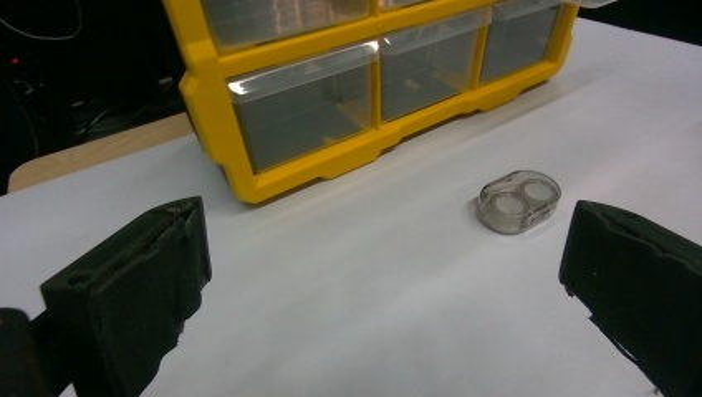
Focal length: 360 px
Operator: Is pixel (254, 356) nearer to the point the photo was taken from than pixel (668, 68)?
Robot: Yes
Operator: From the camera, how far is pixel (593, 119)? Reply in plain English.
Robot: The depth is 0.36 m.
Operator: For this image, determine the depth of the case at (520, 200). Reply in plain English.
Robot: Roughly 0.26 m.
